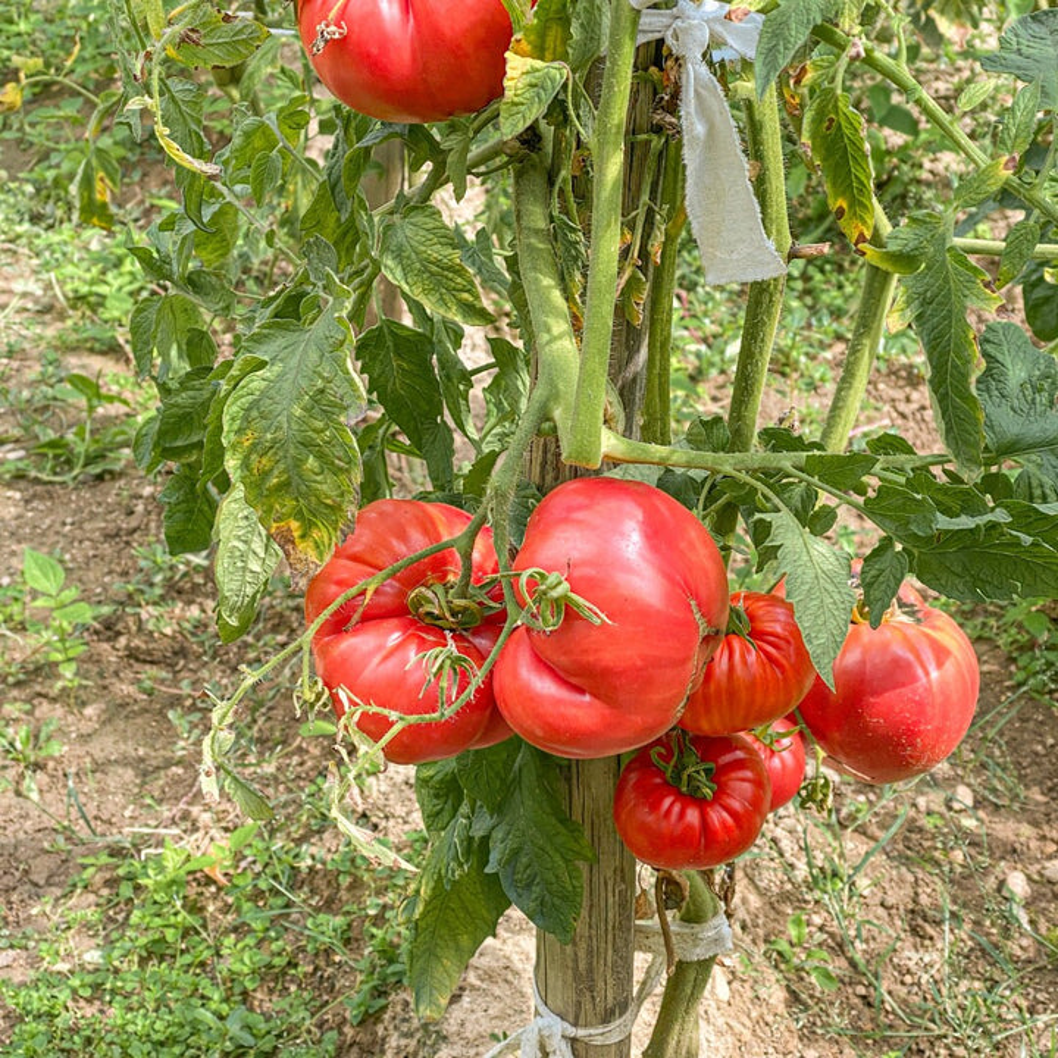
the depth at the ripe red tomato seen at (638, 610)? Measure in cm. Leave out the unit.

66.1

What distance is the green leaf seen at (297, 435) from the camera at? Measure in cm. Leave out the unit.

68.7

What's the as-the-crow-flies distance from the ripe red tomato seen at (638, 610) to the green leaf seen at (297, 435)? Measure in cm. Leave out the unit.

13.7

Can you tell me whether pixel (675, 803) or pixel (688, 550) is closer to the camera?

pixel (688, 550)

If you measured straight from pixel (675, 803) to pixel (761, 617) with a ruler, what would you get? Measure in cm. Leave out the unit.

9.6

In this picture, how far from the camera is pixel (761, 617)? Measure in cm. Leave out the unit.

77.6

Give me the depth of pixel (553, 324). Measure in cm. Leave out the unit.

72.3

